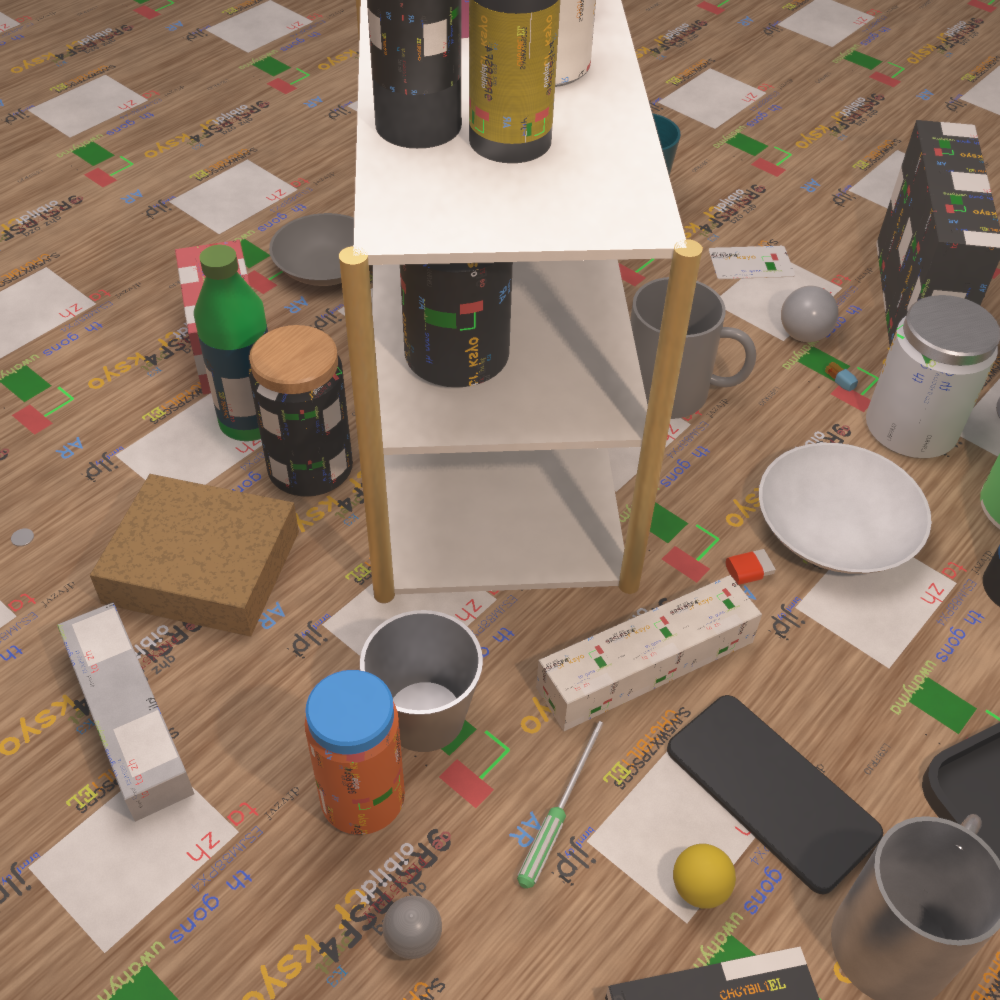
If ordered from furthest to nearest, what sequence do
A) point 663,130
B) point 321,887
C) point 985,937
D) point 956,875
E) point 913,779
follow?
1. point 663,130
2. point 913,779
3. point 321,887
4. point 956,875
5. point 985,937

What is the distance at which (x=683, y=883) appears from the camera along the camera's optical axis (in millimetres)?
793

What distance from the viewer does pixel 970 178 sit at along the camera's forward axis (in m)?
1.13

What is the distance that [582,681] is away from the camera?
883mm

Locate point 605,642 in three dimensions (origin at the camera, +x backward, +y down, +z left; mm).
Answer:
(-906, 110, -82)

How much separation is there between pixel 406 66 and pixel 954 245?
1.873 feet

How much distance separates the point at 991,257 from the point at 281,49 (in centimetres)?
96.8

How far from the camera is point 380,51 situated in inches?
29.47

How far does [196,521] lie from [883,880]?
0.60m

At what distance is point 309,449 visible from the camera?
3.277ft

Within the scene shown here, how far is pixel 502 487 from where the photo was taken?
1053 mm

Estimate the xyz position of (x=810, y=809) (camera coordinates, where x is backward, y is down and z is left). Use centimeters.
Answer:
(-85.5, 22.6, -22.7)

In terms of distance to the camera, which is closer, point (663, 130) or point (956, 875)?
point (956, 875)

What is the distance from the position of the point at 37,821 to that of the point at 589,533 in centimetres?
49.2

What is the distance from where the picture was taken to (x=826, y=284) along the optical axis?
1.26m

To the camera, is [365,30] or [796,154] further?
[796,154]

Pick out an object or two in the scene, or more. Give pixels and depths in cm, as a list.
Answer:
- box (938, 222): 108.0 cm
- ball (704, 876): 78.7 cm

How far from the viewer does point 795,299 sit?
116.9cm
